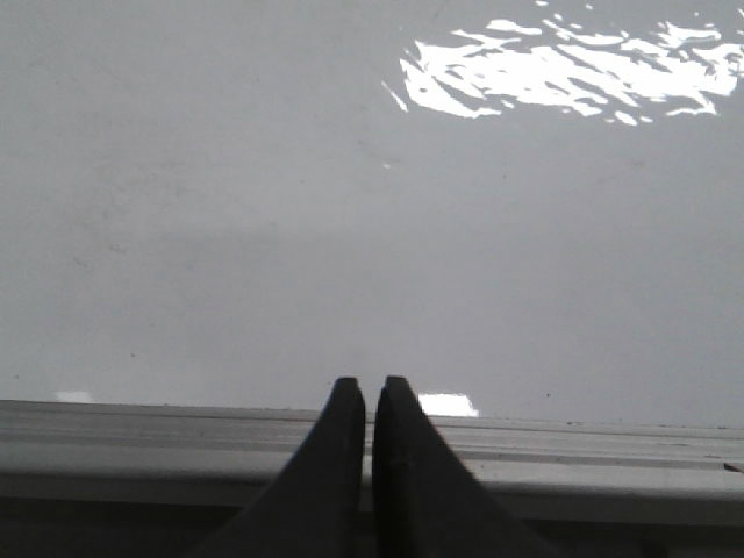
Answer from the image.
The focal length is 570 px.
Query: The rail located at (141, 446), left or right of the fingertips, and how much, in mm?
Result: 64 left
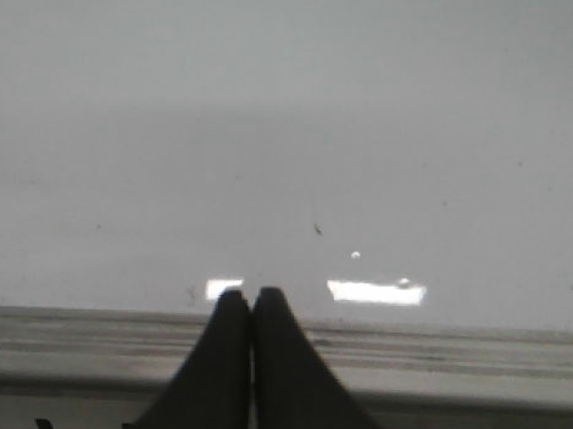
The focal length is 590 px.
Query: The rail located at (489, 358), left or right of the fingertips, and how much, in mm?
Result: 64 right
